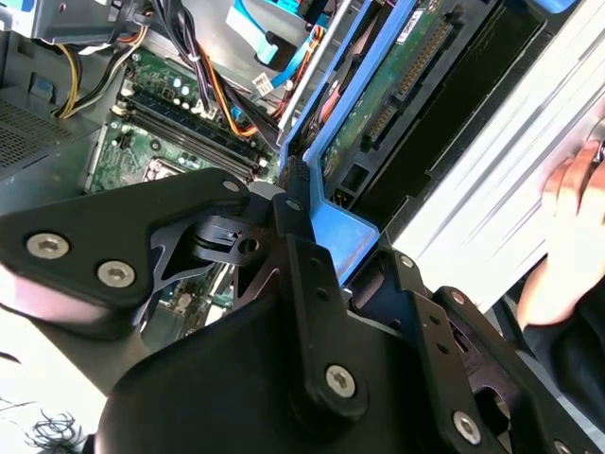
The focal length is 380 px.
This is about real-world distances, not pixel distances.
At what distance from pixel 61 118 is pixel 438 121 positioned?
37.3 centimetres

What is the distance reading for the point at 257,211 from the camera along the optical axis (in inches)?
4.42

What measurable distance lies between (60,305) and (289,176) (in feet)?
0.317

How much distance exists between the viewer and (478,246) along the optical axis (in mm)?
459

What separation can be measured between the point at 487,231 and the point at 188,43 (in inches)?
14.99

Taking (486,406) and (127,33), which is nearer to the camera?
(486,406)

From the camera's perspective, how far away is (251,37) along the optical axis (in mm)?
170

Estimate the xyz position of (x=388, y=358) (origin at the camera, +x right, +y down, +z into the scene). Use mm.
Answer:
(19, 30, 82)

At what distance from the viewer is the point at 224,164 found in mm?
385

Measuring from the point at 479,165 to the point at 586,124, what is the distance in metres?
0.112

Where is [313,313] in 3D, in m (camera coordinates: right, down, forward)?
(0.002, 0.017, 0.074)

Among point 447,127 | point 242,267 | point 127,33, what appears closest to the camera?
point 242,267

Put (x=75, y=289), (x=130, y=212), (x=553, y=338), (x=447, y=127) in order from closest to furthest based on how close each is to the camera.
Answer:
(x=75, y=289) < (x=130, y=212) < (x=447, y=127) < (x=553, y=338)

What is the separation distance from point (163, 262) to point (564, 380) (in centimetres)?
67.5

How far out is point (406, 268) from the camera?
4.75 inches

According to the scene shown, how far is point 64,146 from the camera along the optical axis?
0.332 m

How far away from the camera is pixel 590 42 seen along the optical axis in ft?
1.154

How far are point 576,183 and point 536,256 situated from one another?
119 mm

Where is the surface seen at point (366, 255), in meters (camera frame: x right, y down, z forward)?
(0.023, 0.011, 0.134)

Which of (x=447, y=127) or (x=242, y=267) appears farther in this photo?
(x=447, y=127)

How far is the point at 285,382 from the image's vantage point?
65 millimetres

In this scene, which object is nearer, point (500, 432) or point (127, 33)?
point (500, 432)

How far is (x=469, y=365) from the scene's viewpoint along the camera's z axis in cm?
10.3
